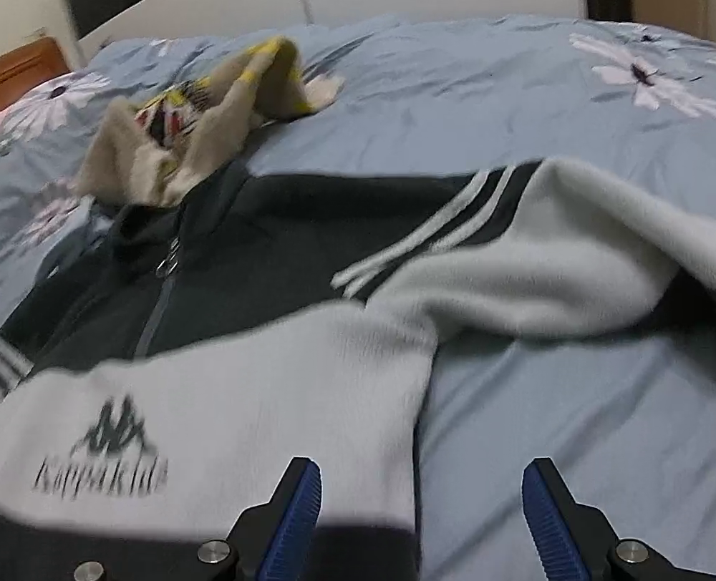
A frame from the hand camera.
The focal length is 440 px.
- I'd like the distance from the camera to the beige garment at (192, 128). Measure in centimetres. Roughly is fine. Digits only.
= 51
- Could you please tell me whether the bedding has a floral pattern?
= Yes, it does.
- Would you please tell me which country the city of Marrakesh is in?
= Marrakesh is in Morocco.
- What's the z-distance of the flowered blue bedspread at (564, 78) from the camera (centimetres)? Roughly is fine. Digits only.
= 45
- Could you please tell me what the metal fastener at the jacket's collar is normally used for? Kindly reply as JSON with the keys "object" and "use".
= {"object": "zipper", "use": "opening and closing the jacket"}
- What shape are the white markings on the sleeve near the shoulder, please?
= Long, narrow stripes
